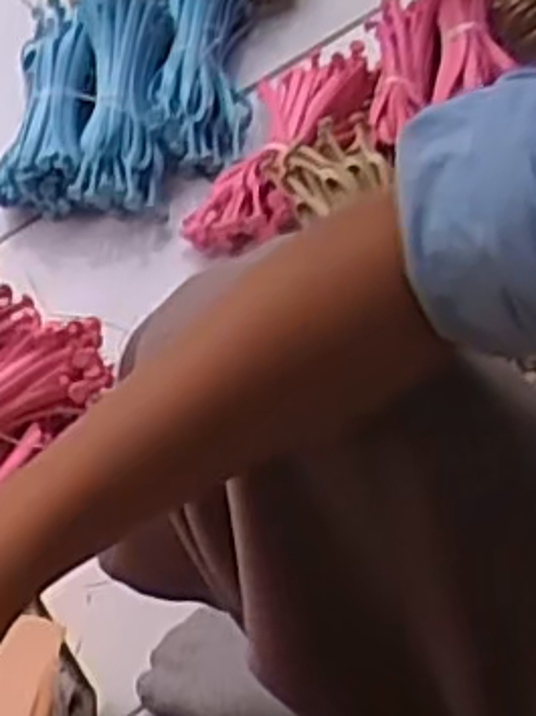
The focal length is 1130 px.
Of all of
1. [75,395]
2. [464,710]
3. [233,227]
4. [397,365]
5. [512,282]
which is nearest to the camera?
[512,282]

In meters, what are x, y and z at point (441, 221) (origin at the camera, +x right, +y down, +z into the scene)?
(0.053, -0.041, 0.356)

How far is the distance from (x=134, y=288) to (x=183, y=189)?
94 millimetres

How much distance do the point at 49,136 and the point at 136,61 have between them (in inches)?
3.99

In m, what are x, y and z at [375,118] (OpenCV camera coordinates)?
(0.081, -0.181, 0.898)

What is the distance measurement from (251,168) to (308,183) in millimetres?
56

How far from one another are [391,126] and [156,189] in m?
0.189

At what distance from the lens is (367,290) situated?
1.226ft

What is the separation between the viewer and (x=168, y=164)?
3.051 feet

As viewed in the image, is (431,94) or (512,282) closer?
(512,282)

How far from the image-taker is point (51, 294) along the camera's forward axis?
0.965 metres

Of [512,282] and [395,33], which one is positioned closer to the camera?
[512,282]

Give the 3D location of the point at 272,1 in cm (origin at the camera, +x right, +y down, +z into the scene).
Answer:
(0.2, -30.9, 103.3)

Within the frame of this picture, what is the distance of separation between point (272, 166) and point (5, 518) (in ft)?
2.025

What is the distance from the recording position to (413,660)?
455 millimetres

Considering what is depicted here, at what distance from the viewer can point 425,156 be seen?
0.364m

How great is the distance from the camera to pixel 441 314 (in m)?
0.367

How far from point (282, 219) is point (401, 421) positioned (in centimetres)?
49.5

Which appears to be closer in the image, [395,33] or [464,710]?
[464,710]

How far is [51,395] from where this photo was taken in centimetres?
78.3

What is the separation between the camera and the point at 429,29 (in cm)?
94.4

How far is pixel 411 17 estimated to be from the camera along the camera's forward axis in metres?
0.966

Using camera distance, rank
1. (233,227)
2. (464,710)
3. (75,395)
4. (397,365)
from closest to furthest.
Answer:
(397,365), (464,710), (75,395), (233,227)
